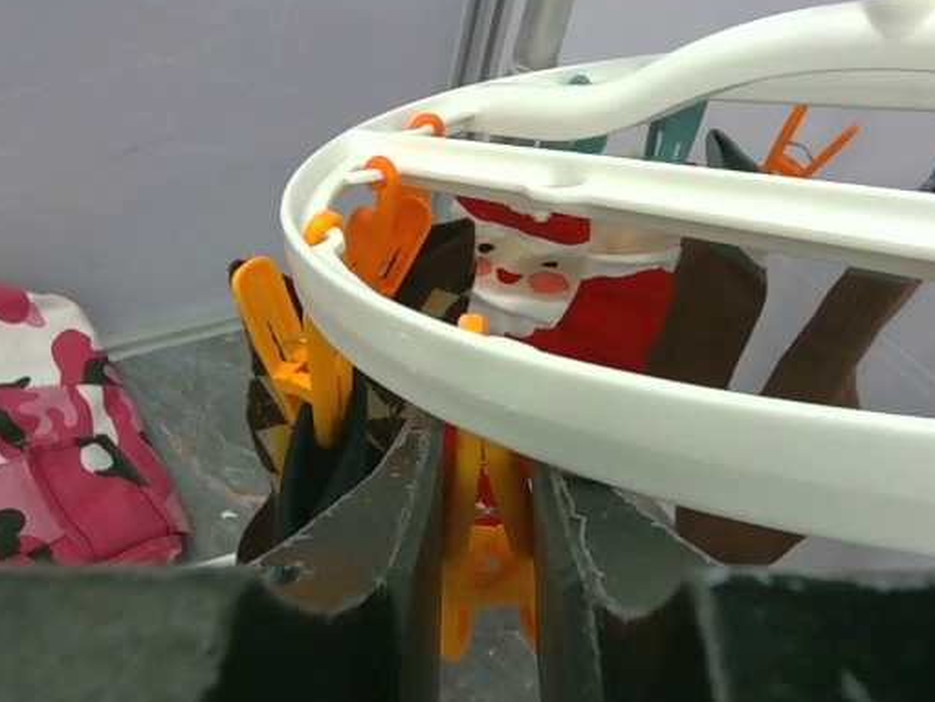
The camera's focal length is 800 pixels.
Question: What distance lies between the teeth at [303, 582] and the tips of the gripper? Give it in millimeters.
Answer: This photo doesn't show any teeth.

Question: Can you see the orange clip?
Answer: yes

